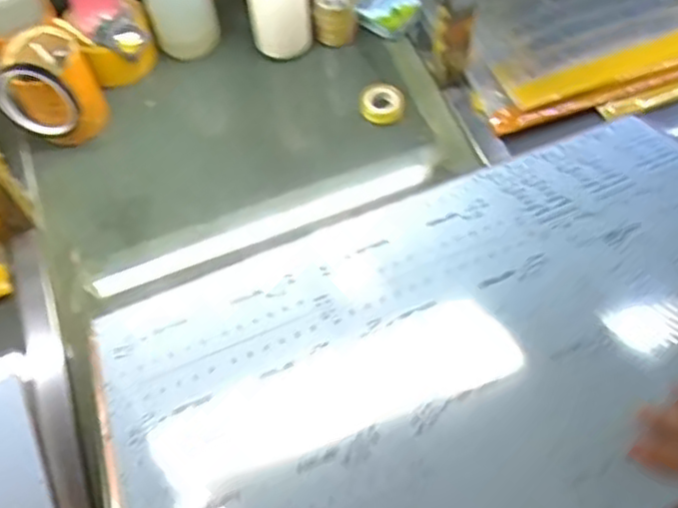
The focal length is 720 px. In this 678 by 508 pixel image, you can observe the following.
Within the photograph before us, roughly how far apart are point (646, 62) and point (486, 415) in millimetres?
651

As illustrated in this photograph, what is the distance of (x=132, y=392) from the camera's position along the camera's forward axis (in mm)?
625

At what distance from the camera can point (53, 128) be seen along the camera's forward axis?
2.549ft

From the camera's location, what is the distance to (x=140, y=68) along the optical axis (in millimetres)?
850

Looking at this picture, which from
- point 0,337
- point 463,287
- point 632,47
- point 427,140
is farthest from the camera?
point 632,47

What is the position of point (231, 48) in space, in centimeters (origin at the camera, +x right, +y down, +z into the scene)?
(-13.5, -25.7, 89.8)

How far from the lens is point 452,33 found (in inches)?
32.71

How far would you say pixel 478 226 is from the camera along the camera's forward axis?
708 mm

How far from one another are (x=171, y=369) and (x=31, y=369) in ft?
0.517

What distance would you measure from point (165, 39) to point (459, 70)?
1.147 ft

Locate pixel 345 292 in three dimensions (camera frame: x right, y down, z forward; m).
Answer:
(0.007, 0.037, 0.678)

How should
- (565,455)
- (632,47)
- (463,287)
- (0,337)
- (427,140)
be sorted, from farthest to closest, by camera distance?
1. (632,47)
2. (427,140)
3. (0,337)
4. (463,287)
5. (565,455)

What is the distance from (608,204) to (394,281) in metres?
0.233

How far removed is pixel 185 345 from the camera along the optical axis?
0.656m

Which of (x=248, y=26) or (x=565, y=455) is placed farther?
(x=248, y=26)

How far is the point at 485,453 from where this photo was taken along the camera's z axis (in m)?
0.518

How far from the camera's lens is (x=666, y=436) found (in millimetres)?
481

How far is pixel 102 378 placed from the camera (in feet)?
2.144

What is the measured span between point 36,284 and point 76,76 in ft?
0.751

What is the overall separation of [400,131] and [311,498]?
455 mm

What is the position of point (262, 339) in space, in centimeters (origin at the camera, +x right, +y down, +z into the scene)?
(-7.0, 7.8, 65.0)

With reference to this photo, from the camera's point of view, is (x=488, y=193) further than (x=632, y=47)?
No

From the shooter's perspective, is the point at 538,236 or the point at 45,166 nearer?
the point at 538,236
